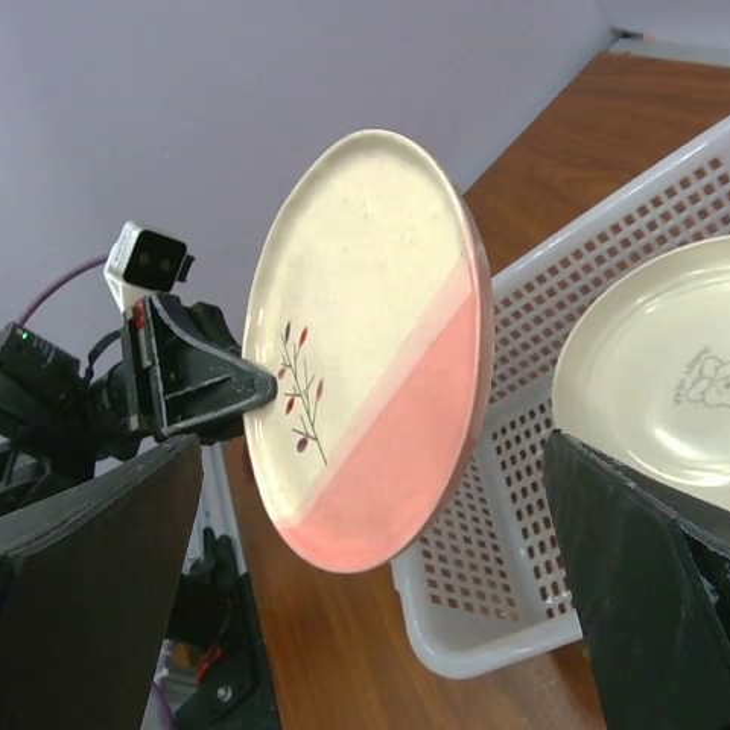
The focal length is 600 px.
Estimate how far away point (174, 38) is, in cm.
60.2
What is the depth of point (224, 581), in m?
0.650
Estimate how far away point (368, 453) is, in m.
0.274
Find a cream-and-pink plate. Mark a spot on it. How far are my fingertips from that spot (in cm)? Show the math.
Where the fingertips would meet: pixel (369, 446), depth ≈ 14.9 cm
Cream-and-pink plate: pixel (368, 320), depth ≈ 28.8 cm
Forward = object depth − fingertip depth = 28.8 − 14.9 = 13.9 cm
Right of the fingertips ≈ -0.2 cm
Down from the fingertips ≈ -4.4 cm
Straight-line distance = √(forward² + right² + down²) = √(13.9² + (-0.2)² + (-4.4)²) = 14.6 cm
